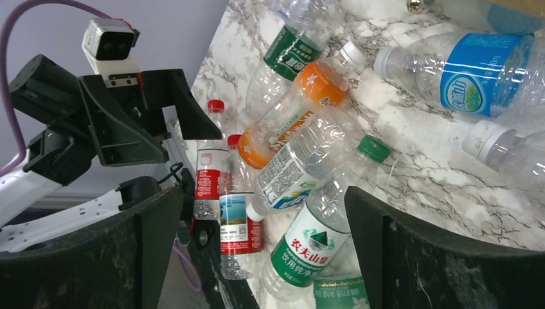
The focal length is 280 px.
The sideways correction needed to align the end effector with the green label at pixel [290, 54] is 3.1 cm right.
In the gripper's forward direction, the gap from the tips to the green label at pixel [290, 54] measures 26.7 cm.
